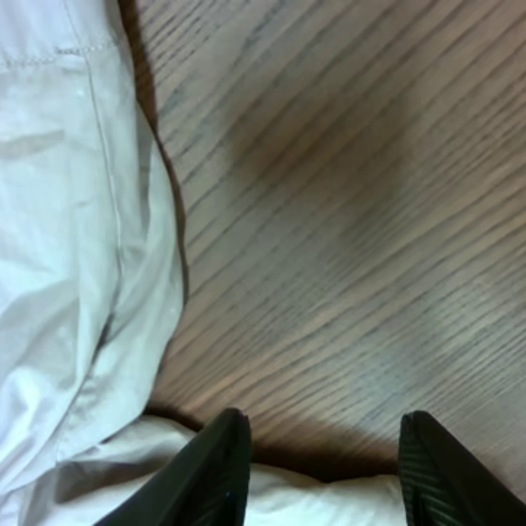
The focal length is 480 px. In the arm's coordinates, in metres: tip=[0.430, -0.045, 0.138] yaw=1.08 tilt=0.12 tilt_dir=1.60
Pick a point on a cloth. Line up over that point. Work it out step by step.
Cloth: at (21, 265)
Going straight down, the gripper lands at: (292, 224)
Gap right in the picture ~ -0.132 m
Gap up in the picture ~ -0.017 m
Picture right, in the arm's axes = (cos(yaw), sin(yaw)) = (cos(1.08), sin(1.08)) = (0.471, 0.882)
Picture up, in the arm's axes = (-sin(yaw), cos(yaw)) = (-0.882, 0.471)
Move = gap right * picture right + gap up * picture up = -0.132 * (0.471, 0.882) + (-0.017) * (-0.882, 0.471) = (-0.047, -0.124) m
Target = tip + move = (0.430, -0.045) + (-0.047, -0.124) = (0.383, -0.169) m
Length of the move = sqrt((-0.047)**2 + (-0.124)**2) = 0.133 m
Lined up already (within 0.02 m)? 0.133 >= 0.02, so no
